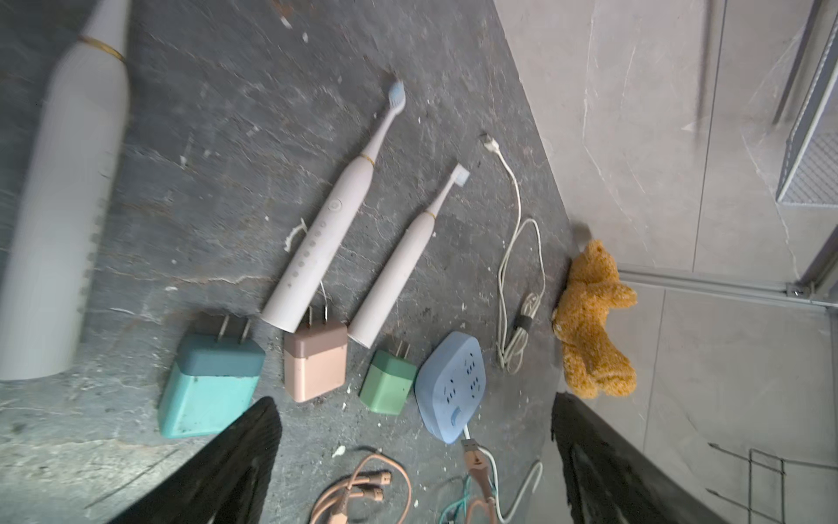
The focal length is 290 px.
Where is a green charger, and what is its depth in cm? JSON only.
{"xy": [388, 383], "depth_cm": 26.4}
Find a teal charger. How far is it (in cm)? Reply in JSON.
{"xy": [213, 379], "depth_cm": 16.5}
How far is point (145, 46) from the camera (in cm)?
15.2
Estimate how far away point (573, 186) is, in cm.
61.8
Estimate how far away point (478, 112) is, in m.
0.38
